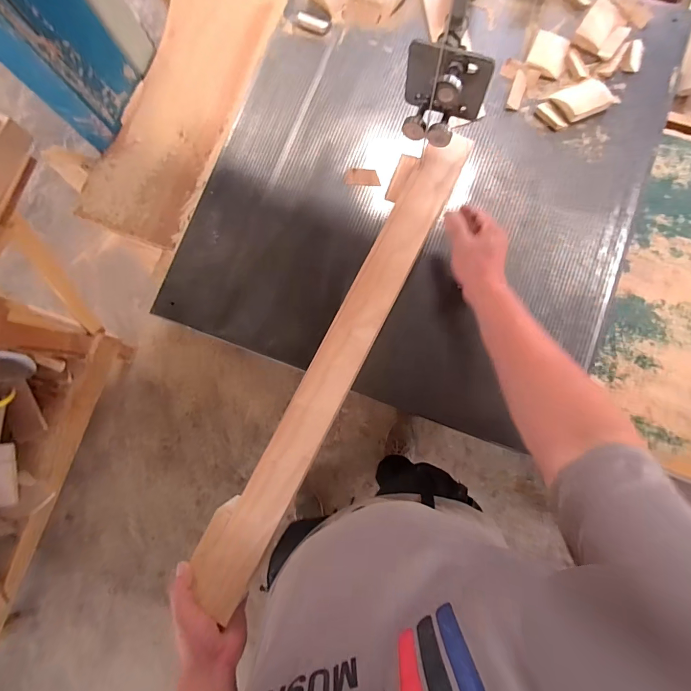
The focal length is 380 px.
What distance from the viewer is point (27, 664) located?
4.547ft

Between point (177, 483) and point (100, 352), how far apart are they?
0.554 m

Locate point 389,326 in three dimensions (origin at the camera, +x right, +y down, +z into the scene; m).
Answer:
(0.066, -0.029, 0.569)

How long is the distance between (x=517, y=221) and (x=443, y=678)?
0.573 metres

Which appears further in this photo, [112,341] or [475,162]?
[112,341]

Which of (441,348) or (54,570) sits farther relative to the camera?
(54,570)

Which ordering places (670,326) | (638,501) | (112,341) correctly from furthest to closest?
(112,341)
(670,326)
(638,501)

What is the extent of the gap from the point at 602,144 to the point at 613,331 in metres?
0.309

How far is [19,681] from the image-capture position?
54.12 inches

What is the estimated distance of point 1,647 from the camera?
1.358 metres

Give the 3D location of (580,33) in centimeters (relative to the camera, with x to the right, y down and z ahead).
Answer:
(38.2, -50.9, 61.9)

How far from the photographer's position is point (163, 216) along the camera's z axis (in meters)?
0.639

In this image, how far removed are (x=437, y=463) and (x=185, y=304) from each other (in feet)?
3.529

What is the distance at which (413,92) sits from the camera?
48.9 cm

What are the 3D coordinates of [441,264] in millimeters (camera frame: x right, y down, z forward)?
(150, -126, 592)

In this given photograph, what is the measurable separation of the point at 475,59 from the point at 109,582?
1850 millimetres

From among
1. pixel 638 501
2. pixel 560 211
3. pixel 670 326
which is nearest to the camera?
pixel 638 501

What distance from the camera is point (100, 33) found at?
57.8 cm

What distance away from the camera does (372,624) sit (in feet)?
0.939

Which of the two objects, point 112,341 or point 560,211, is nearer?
point 560,211

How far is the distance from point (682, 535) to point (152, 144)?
82.5 cm

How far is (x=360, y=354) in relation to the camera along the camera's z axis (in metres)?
0.515

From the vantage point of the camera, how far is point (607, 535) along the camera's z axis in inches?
10.67
